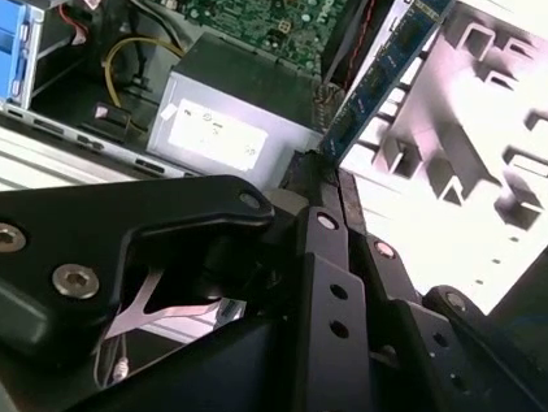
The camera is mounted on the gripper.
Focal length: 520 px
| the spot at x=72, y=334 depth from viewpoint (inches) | 2.8 |
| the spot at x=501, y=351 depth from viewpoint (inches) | 4.2 |
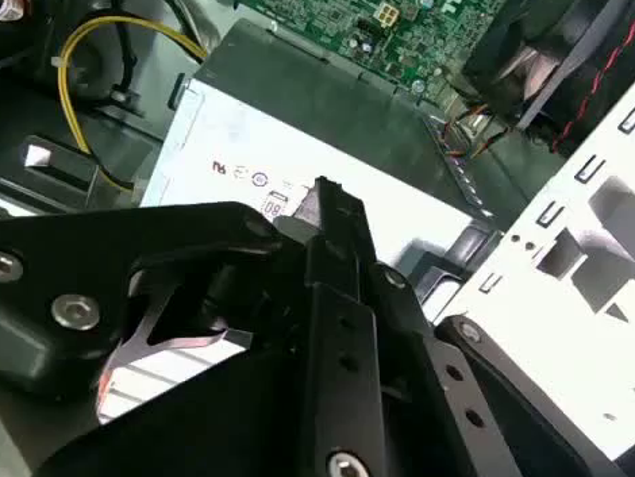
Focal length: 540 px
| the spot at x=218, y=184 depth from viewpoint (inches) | 8.7 |
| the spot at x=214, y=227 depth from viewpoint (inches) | 4.3 |
